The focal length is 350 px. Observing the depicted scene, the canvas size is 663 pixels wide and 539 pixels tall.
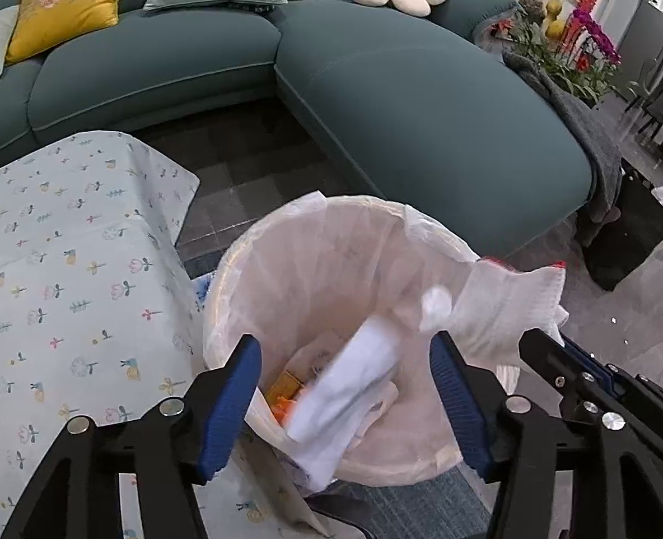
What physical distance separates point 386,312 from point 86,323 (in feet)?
1.08

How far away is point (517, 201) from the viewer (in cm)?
52.3

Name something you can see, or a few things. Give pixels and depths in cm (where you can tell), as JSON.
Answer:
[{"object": "teal sofa", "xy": [398, 96], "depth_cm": 58.8}, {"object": "blurred white paper", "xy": [348, 388]}, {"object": "round trash bin", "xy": [230, 275], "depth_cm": 25.9}, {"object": "table", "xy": [51, 264], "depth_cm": 25.7}]

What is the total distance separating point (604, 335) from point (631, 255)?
11.77 inches

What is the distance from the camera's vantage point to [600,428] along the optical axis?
68 mm

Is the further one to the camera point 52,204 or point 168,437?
point 52,204

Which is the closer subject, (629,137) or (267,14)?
(267,14)

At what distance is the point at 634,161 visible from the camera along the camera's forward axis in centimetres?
212.5

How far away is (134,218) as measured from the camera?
0.998ft

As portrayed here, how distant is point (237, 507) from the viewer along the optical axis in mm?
188

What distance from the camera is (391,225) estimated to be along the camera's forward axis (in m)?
0.34

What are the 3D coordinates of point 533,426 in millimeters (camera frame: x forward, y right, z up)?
(67, 48, -39)

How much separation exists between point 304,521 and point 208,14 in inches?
42.92

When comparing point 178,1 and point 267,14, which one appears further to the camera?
point 267,14

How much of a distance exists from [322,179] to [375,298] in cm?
67.9

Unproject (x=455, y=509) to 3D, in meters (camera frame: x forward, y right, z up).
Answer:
(0.564, 0.253, -0.513)

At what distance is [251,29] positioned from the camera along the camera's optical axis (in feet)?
2.45

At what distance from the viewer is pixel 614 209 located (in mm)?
854
